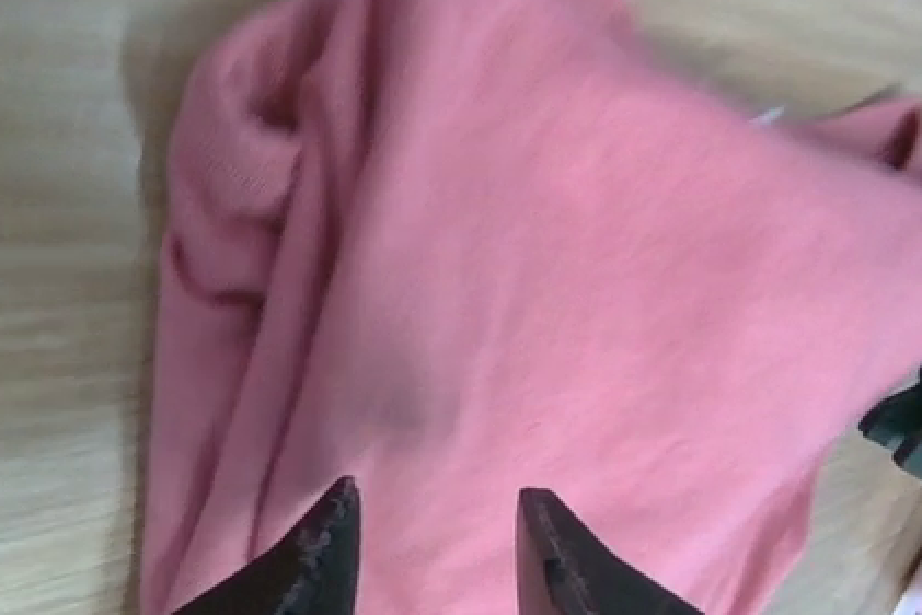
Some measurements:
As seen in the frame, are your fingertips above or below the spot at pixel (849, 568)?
Above.
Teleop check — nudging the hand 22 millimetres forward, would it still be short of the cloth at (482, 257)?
Yes.
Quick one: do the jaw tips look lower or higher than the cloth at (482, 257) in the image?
Lower.
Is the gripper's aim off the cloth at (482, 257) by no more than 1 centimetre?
No.
